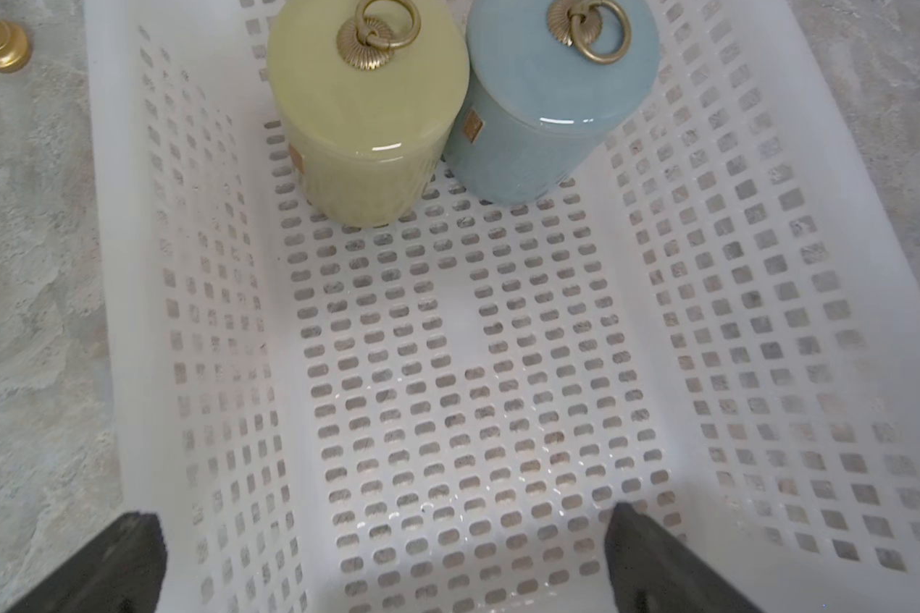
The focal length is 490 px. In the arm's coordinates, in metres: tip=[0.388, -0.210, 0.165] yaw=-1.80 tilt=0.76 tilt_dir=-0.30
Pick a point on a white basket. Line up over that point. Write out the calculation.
White basket: at (399, 401)
Where the gripper would land: (368, 452)
Offset right in the picture ~ 0.015 m
Offset up in the picture ~ 0.022 m
Picture right, in the arm's axes = (cos(yaw), sin(yaw)) = (cos(-1.80), sin(-1.80)) = (-0.227, -0.974)
Picture up, in the arm's axes = (-sin(yaw), cos(yaw)) = (0.974, -0.227)
Move = offset right * picture right + offset up * picture up = 0.015 * (-0.227, -0.974) + 0.022 * (0.974, -0.227) = (0.018, -0.020) m
New position = tip + move = (0.388, -0.210) + (0.018, -0.020) = (0.406, -0.230) m
Distance to move = sqrt(0.018**2 + (-0.020)**2) = 0.027 m
Lined up before moving (within 0.02 m)? 0.027 >= 0.02, so no
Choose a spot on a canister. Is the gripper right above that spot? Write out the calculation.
Canister: at (563, 30)
Where the gripper would land: (368, 452)
Offset right in the picture ~ 0.071 m
Offset up in the picture ~ 0.150 m
Picture right, in the arm's axes = (cos(yaw), sin(yaw)) = (cos(-1.80), sin(-1.80)) = (-0.227, -0.974)
Picture up, in the arm's axes = (-sin(yaw), cos(yaw)) = (0.974, -0.227)
Move = offset right * picture right + offset up * picture up = 0.071 * (-0.227, -0.974) + 0.150 * (0.974, -0.227) = (0.130, -0.103) m
New position = tip + move = (0.388, -0.210) + (0.130, -0.103) = (0.518, -0.313) m
Distance to move = sqrt(0.130**2 + (-0.103)**2) = 0.166 m
Lined up (within 0.02 m)? 0.166 >= 0.02, so no
